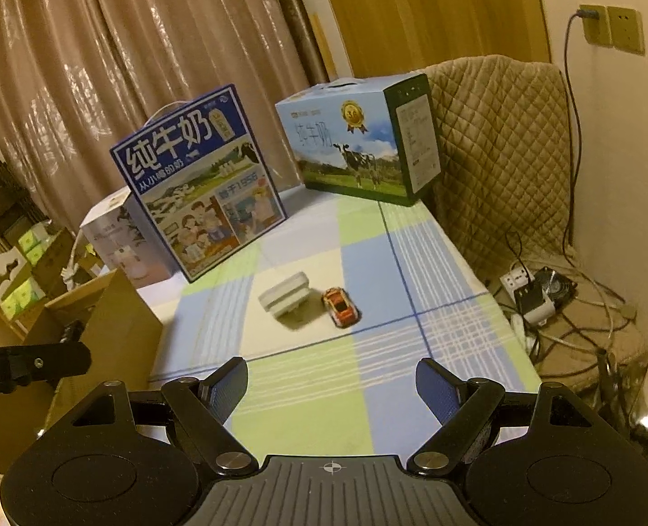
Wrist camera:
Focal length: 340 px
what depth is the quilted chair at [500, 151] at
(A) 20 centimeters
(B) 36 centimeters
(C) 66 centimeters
(C) 66 centimeters
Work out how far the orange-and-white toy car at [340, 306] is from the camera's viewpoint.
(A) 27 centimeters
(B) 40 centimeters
(B) 40 centimeters
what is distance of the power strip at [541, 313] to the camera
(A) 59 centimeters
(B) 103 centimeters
(A) 59 centimeters
